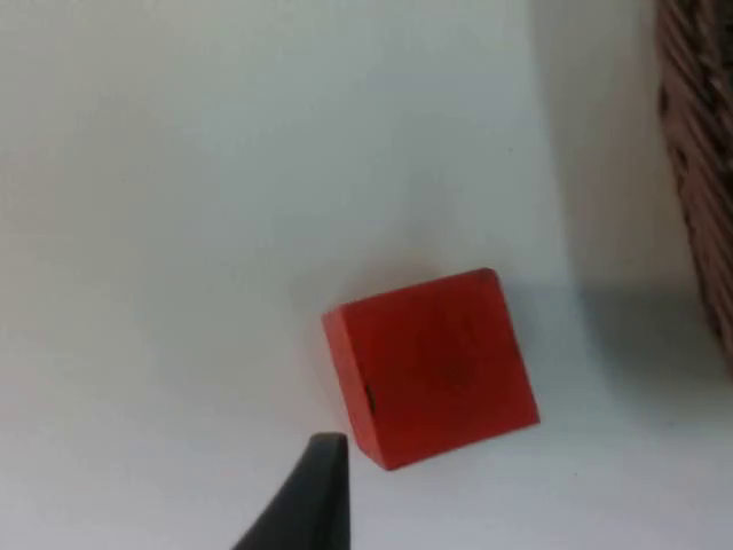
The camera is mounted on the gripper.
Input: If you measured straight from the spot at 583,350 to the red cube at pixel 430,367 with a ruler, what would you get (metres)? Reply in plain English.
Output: Roughly 0.088 metres in a straight line.
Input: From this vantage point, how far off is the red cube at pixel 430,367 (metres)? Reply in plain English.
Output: 0.202 metres from the camera.
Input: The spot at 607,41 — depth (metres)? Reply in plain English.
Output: Close to 0.282 metres.
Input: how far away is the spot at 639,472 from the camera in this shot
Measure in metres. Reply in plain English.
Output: About 0.261 metres.
